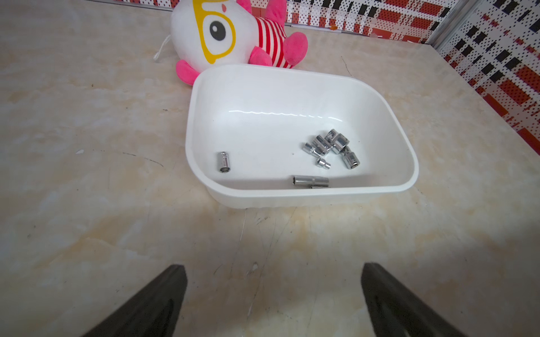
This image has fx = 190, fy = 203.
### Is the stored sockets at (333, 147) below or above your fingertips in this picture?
above

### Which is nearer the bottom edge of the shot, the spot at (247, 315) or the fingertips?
the spot at (247, 315)

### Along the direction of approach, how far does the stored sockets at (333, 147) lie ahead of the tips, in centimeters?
19.3

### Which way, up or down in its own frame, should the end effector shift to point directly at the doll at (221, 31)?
up

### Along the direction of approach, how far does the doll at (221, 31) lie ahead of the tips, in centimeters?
23.4

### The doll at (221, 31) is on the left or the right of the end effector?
left

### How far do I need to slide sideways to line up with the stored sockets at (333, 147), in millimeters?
right 87

